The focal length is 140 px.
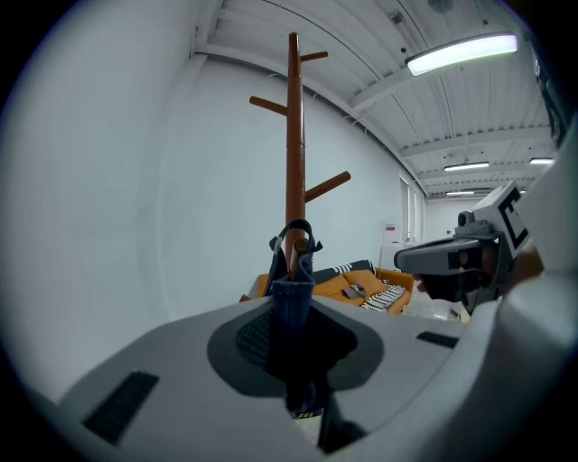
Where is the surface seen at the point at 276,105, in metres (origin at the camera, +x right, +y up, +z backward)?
(-0.024, 0.240, -0.204)

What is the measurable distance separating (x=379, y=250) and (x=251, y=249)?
6.468ft

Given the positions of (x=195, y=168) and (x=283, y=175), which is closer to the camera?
(x=195, y=168)

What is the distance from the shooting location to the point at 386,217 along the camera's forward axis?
6.641ft

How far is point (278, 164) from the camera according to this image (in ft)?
3.468

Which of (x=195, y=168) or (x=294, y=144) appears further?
(x=195, y=168)

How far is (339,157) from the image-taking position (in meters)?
1.406

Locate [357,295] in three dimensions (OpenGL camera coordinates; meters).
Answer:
(0.575, -0.549, -1.028)

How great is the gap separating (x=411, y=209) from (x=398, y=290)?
136.13 inches

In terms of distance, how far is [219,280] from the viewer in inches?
33.96

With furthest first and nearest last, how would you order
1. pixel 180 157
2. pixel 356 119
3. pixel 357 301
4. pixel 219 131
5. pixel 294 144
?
pixel 356 119 → pixel 357 301 → pixel 219 131 → pixel 180 157 → pixel 294 144

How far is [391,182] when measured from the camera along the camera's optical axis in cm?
218.7

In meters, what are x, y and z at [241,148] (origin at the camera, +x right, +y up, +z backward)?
(-0.361, 0.625, -0.904)

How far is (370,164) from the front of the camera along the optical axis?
5.794 ft

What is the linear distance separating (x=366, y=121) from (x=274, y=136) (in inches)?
58.75

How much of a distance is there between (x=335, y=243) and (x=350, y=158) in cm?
109.3

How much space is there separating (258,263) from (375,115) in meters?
2.558

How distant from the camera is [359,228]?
1.613 m

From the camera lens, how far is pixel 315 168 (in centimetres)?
123.6

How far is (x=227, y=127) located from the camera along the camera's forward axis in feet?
2.730

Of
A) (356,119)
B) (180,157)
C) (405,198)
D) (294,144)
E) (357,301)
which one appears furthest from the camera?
(405,198)

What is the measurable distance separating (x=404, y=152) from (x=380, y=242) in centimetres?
211.8

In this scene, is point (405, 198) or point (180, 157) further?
point (405, 198)
